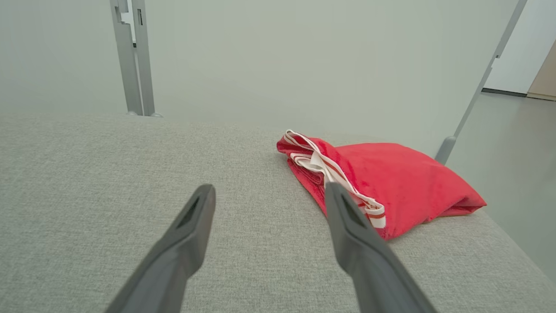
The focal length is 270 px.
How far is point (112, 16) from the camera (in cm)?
65.4
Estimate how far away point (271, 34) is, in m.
0.699
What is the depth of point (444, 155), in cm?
93.1
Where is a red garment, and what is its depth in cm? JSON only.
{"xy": [407, 191], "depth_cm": 29.6}
